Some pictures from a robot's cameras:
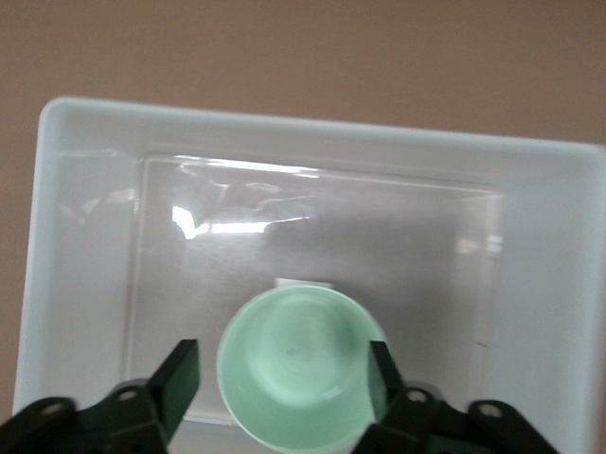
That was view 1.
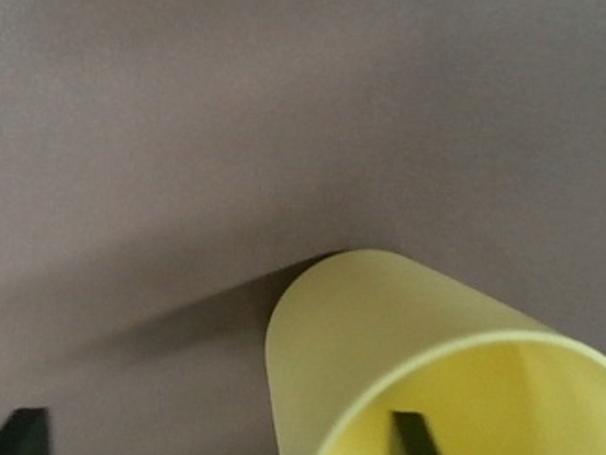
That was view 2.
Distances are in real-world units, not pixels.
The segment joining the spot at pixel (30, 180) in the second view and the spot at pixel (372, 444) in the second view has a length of 11.8 centimeters.
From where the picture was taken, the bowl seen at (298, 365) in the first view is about 30.3 centimeters away.
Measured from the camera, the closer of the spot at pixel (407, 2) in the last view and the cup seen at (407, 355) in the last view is the cup seen at (407, 355) in the last view.
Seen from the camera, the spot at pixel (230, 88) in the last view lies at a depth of 19.1 centimeters.
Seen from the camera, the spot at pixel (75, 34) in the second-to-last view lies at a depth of 30.9 centimeters.
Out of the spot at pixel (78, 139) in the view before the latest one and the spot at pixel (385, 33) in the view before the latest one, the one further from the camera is the spot at pixel (385, 33) in the view before the latest one.
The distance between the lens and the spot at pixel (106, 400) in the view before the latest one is 11.1 centimeters.
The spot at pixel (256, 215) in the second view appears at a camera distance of 20.3 centimeters.
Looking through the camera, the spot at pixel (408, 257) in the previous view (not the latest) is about 30.1 centimeters away.
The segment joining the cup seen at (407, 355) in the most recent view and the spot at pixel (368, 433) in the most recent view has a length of 8.1 centimeters.
